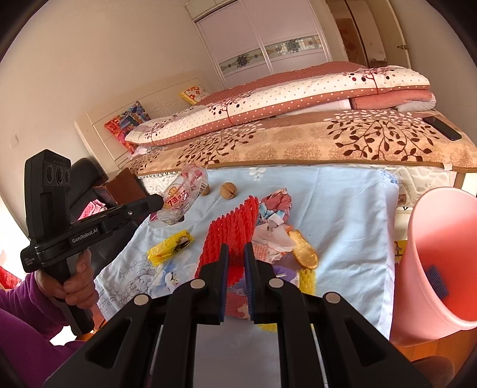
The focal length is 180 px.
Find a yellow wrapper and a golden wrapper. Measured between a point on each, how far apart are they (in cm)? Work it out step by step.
Yellow wrapper: at (171, 246), depth ≈ 30.9 cm
Golden wrapper: at (304, 251), depth ≈ 22.4 cm
Offset in the image plane ≈ 20.6 cm
Depth offset = 30.9 − 22.4 = 8.5 cm
Straight-line distance = √(offset in the image plane² + depth offset²) = √(20.6² + 8.5²) = 22.3 cm
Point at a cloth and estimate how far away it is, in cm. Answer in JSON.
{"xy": [343, 209], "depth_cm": 25.7}
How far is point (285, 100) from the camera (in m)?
0.583
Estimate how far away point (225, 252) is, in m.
0.105
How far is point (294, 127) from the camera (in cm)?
54.3
